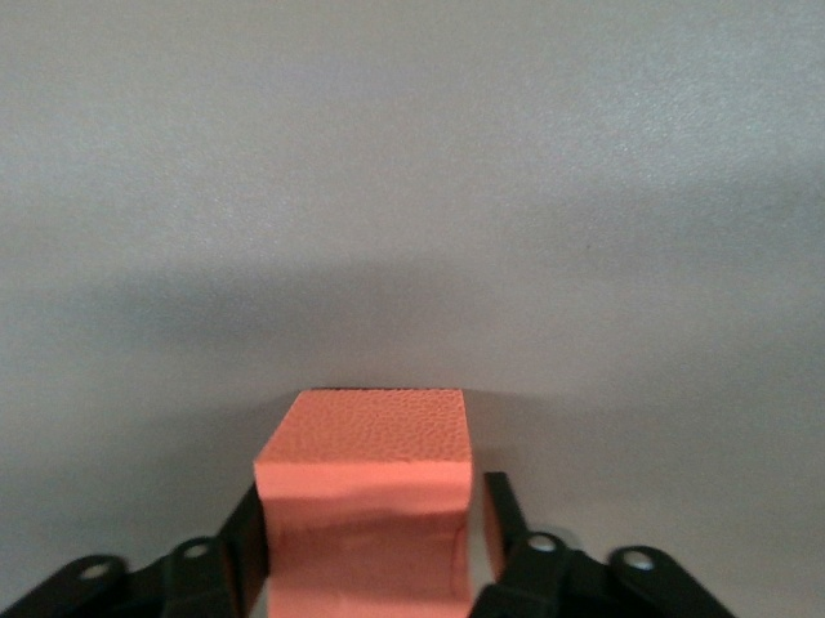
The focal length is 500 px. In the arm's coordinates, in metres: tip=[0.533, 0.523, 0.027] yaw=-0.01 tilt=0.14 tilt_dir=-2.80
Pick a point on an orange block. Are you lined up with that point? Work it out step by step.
Orange block: pixel (368, 496)
Where the gripper would land: (382, 492)
Error right in the image: about 0.002 m
Error up in the image: about 0.017 m
Image right, in the arm's axes = (cos(yaw), sin(yaw)) = (cos(-0.01), sin(-0.01)) = (1.000, -0.010)
Image up, in the arm's axes = (-sin(yaw), cos(yaw)) = (0.010, 1.000)
Move = error right * image right + error up * image up = 0.002 * (1.000, -0.010) + 0.017 * (0.010, 1.000) = (0.002, 0.017) m
New position = tip + move = (0.533, 0.523) + (0.002, 0.017) = (0.535, 0.540) m
Distance to move = sqrt(0.002^2 + 0.017^2) = 0.017 m
Lined up (within 0.02 m)? 0.017 < 0.02, so yes
